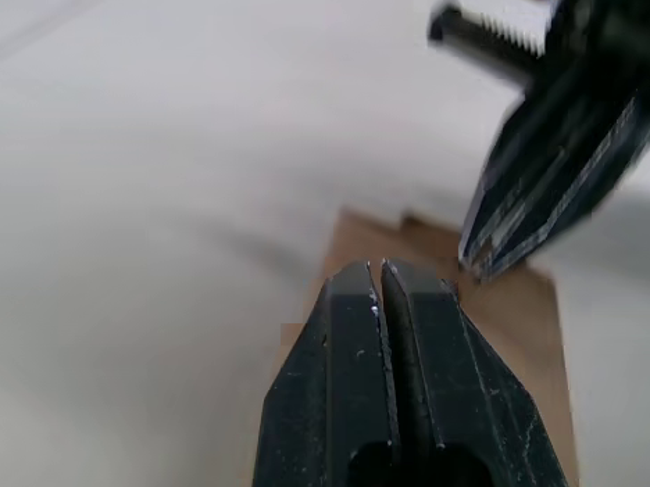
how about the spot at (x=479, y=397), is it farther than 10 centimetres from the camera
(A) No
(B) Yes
(A)
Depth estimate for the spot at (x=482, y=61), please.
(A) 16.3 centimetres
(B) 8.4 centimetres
(A)
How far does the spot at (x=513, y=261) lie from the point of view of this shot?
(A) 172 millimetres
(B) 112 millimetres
(B)
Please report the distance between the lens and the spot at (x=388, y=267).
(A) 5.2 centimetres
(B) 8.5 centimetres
(B)
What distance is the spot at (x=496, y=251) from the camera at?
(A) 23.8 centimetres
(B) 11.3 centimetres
(B)
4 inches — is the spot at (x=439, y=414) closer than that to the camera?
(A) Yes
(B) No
(A)
